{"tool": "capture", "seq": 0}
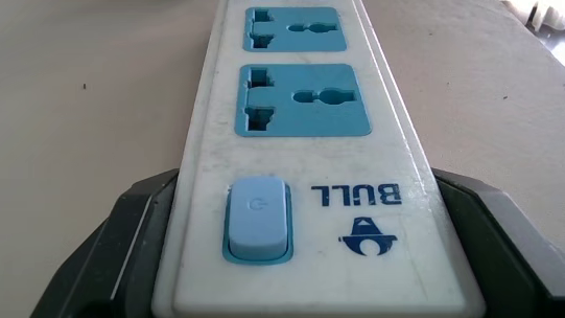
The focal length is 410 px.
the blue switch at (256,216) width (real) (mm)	12
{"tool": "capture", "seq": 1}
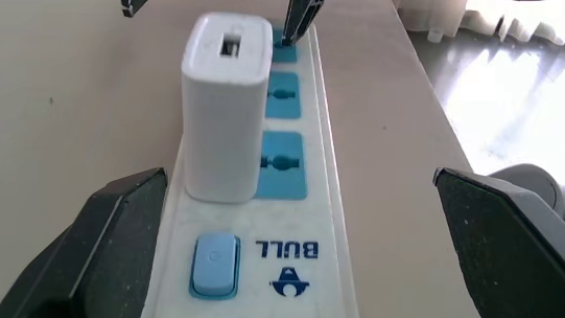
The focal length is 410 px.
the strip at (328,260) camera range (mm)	120
